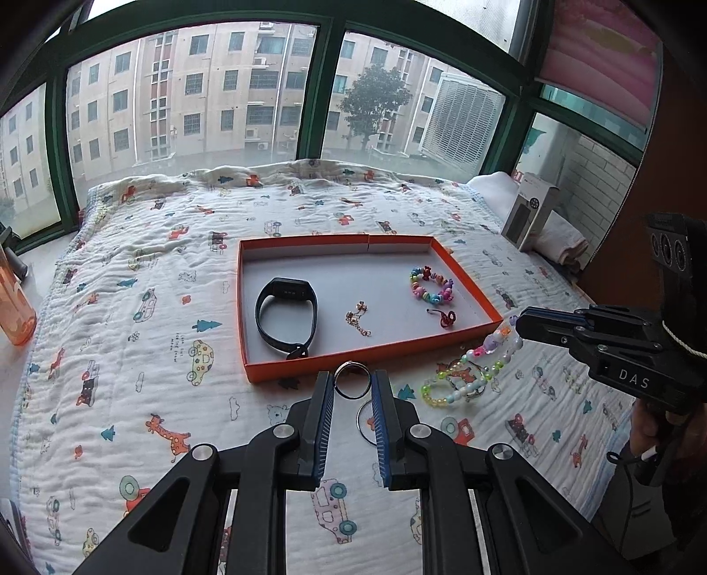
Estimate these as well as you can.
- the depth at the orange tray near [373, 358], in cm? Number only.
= 25.6
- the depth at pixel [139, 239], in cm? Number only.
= 31.8
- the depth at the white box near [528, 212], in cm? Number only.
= 48.7
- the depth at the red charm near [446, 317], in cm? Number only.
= 31.8
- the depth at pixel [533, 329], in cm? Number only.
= 15.5
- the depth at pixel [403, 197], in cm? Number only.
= 58.3
